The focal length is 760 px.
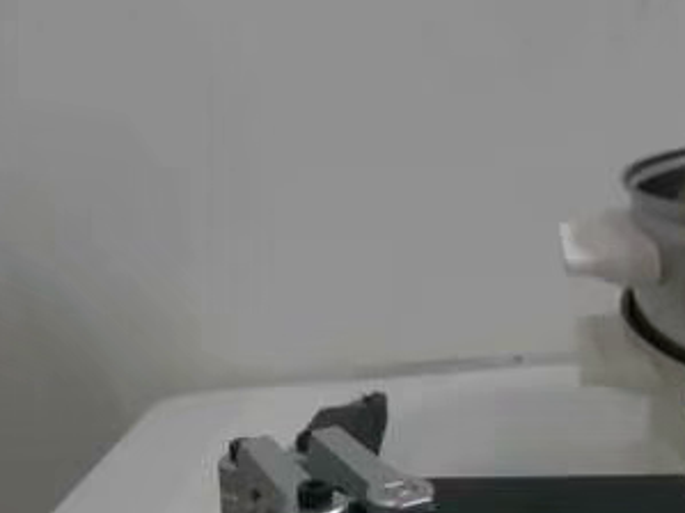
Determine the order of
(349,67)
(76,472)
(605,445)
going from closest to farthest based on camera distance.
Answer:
(605,445), (349,67), (76,472)

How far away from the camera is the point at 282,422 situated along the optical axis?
66.0 centimetres

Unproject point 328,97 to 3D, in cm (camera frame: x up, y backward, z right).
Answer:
(13.7, -66.1, -1.0)

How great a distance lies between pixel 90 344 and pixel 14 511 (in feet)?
0.660

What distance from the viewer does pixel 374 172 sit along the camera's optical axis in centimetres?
67.2

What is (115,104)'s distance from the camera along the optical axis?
69.6cm

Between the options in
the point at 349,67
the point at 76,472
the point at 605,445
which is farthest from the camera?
the point at 76,472

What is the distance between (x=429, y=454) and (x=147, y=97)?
38.6 cm

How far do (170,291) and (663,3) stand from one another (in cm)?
50.7

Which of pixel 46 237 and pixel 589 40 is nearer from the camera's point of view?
pixel 589 40

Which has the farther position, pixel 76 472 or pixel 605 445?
pixel 76 472

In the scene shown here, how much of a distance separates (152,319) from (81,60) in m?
0.236

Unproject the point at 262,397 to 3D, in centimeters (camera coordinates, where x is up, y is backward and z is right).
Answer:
(-12.6, -71.2, -6.8)

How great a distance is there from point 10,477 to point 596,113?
0.662 metres

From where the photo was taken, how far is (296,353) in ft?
2.405

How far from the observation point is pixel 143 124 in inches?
27.45

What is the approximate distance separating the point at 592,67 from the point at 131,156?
0.409 metres

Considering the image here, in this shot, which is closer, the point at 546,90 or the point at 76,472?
the point at 546,90

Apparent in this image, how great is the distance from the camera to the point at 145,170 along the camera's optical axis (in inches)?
27.90

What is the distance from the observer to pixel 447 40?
62.8 cm

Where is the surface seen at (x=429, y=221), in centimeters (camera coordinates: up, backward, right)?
(3.2, -67.5, 7.9)

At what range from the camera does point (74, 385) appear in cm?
78.1

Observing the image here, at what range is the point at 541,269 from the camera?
0.668m
